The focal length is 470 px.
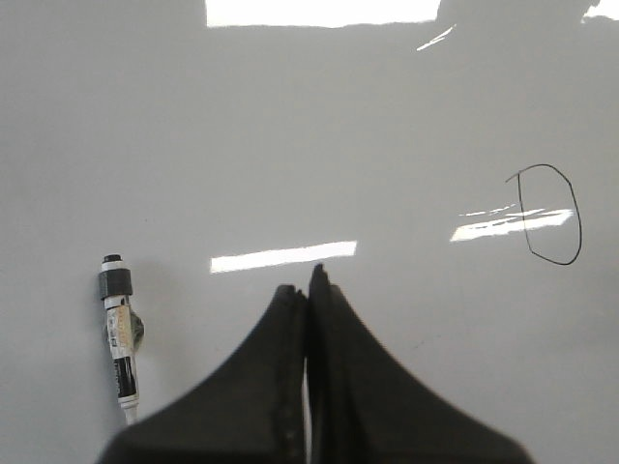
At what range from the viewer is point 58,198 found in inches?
15.86

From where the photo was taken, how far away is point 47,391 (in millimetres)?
372

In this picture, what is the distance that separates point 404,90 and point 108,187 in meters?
0.311

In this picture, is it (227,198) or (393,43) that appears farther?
(393,43)

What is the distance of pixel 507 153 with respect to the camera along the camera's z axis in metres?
0.522

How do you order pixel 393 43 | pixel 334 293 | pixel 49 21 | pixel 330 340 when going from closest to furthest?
pixel 330 340, pixel 334 293, pixel 49 21, pixel 393 43

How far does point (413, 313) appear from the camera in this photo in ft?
1.499

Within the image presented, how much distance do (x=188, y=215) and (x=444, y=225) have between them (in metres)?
0.254

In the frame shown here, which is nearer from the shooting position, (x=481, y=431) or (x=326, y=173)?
(x=481, y=431)

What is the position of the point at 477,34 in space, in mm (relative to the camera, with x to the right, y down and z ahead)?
(191, -202, 547)

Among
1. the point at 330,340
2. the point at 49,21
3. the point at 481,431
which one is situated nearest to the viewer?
the point at 481,431

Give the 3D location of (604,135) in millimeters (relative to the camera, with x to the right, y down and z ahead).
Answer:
(343, -87, 559)

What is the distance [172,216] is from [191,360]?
0.409ft

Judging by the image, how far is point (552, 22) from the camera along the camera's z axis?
22.77 inches

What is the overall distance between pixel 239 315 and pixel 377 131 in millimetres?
230

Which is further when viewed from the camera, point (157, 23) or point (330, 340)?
point (157, 23)

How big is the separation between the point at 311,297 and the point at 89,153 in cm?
36.3

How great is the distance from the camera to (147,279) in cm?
40.6

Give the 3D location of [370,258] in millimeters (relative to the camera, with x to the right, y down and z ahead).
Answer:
(59, 47, 458)

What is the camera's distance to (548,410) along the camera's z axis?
0.468 meters

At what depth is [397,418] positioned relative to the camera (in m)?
0.065

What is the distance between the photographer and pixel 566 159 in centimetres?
53.9

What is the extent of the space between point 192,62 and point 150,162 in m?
0.108
